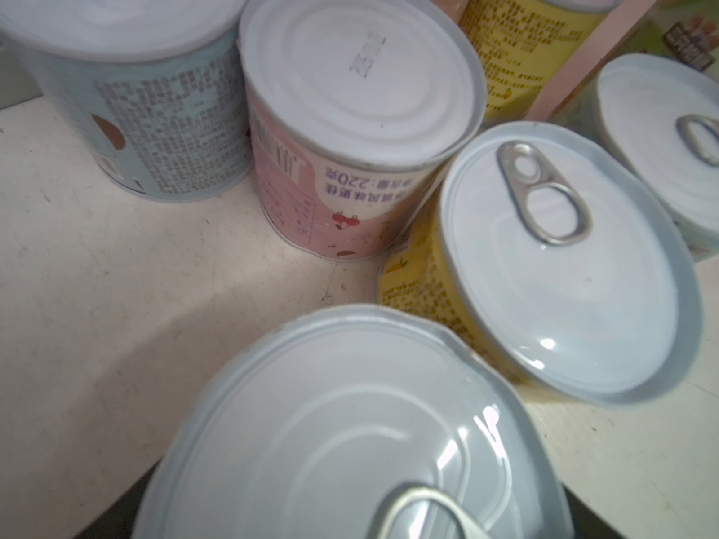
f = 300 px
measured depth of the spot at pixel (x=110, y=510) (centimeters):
6
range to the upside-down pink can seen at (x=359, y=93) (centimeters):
9
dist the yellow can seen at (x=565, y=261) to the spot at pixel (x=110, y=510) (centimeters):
12
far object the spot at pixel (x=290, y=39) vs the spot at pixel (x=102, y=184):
spot at pixel (x=102, y=184)
